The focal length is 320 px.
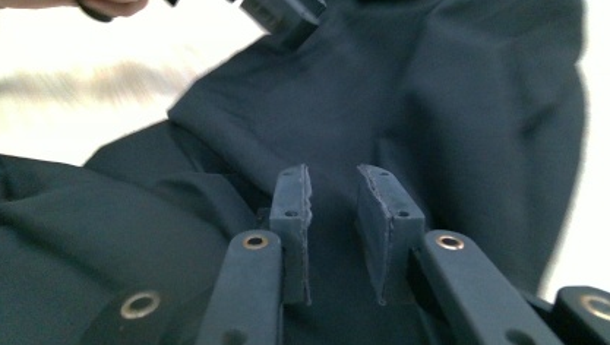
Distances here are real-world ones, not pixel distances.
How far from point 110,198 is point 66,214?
0.071 feet

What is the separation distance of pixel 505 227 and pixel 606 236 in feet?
0.217

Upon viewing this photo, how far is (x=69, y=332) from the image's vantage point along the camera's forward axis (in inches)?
5.09

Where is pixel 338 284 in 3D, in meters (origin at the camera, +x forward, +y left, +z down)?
(0.143, -0.015, 0.050)

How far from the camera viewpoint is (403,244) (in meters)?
0.076

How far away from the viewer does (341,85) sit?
0.214 metres

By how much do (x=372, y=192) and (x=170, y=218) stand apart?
0.401ft

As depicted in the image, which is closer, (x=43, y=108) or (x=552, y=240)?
(x=552, y=240)

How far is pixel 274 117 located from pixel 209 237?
0.086 meters

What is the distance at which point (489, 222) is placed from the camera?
143mm

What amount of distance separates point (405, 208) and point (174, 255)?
121 mm

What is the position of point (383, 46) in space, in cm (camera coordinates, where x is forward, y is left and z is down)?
(21.6, -5.4, -8.6)

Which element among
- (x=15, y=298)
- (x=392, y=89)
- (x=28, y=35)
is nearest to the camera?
(x=15, y=298)

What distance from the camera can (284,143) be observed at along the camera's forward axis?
0.640 feet

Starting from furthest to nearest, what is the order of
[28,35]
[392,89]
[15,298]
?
[28,35]
[392,89]
[15,298]

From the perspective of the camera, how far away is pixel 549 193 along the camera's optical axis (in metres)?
0.164

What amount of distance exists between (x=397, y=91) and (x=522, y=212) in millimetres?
96

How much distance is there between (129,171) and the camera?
0.631ft

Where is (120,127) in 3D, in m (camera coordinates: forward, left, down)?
(0.215, 0.125, -0.030)

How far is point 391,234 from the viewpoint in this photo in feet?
0.249

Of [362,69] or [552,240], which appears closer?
[552,240]

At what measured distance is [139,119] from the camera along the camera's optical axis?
219 mm

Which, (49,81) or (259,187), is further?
(49,81)
